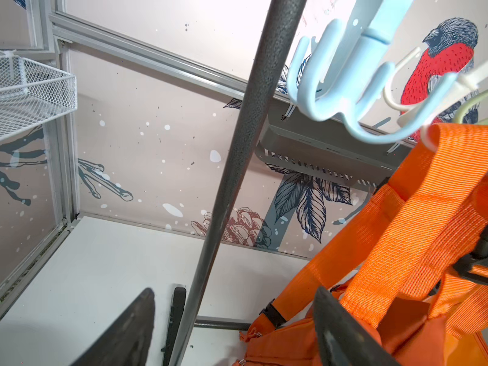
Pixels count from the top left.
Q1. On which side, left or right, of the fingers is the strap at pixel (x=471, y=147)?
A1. right

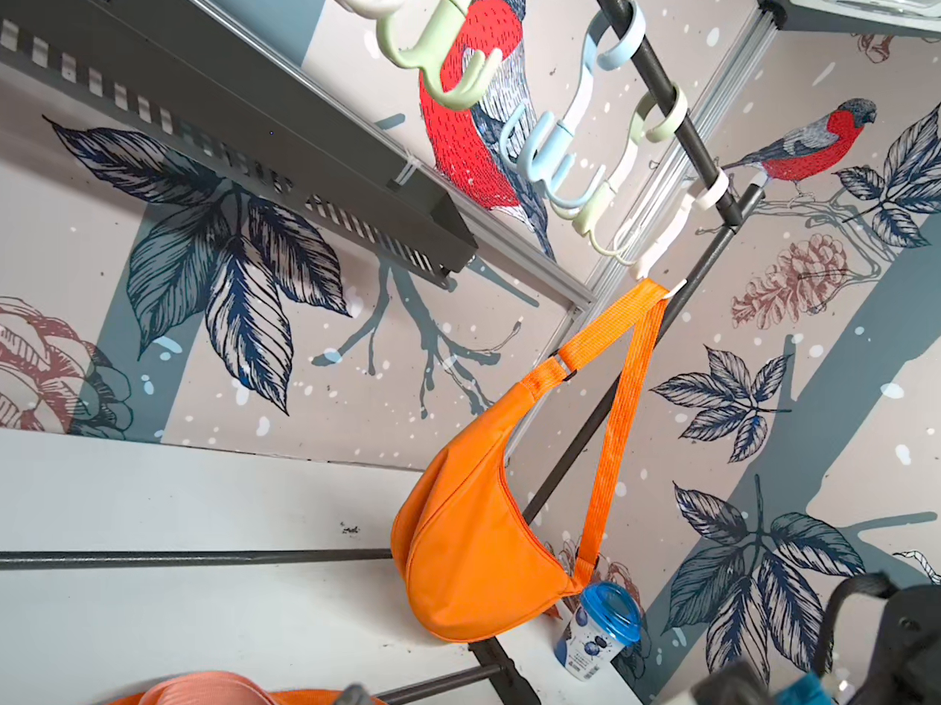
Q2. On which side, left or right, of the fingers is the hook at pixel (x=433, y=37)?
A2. left

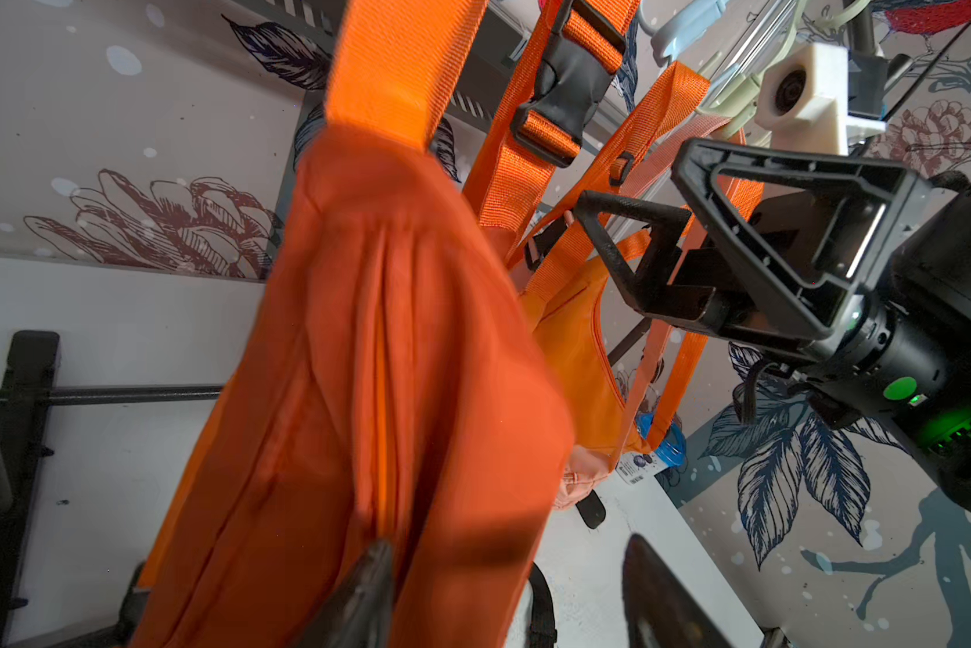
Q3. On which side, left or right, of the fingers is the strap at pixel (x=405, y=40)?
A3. left

